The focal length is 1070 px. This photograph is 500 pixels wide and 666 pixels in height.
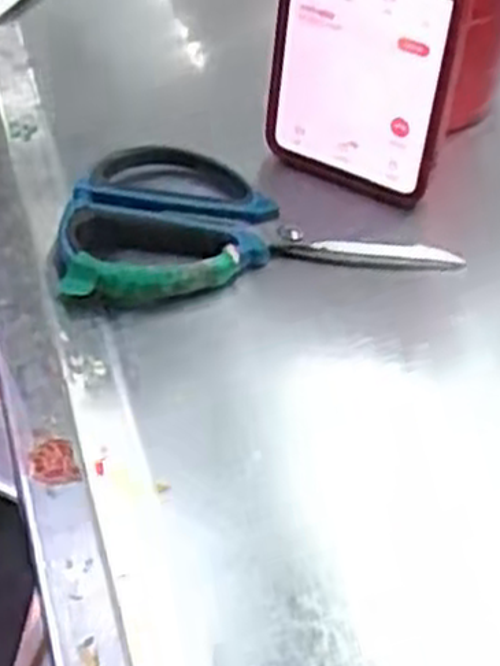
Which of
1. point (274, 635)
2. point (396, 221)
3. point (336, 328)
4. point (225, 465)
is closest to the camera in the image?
point (274, 635)

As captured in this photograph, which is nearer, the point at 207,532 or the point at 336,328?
the point at 207,532

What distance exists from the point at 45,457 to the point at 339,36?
21.5 cm

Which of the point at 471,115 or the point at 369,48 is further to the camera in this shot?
the point at 471,115

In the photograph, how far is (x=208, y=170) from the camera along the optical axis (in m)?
0.48

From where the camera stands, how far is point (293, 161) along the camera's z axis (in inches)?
19.71

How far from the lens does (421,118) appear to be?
452 mm

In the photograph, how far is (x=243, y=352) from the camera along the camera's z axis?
1.385 ft

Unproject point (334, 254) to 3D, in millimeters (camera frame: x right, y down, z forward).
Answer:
(36, -33, 453)

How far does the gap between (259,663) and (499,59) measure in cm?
29.5

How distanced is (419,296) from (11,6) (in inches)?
12.03

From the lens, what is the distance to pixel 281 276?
449mm

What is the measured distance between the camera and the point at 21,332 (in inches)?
16.80

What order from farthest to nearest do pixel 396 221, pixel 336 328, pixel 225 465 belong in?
1. pixel 396 221
2. pixel 336 328
3. pixel 225 465

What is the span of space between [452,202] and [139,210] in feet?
0.46

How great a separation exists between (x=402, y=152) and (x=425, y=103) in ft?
0.08

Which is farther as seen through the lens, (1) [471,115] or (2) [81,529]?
(1) [471,115]

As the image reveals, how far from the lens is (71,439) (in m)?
0.39

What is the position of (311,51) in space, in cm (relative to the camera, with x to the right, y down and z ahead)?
(2.7, -12.3, 46.4)

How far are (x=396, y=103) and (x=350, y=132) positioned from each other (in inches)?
1.11

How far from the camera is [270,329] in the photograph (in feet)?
1.41

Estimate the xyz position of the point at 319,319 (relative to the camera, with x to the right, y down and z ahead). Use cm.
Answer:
(2.8, -0.5, 43.0)

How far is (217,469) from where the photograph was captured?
1.258ft
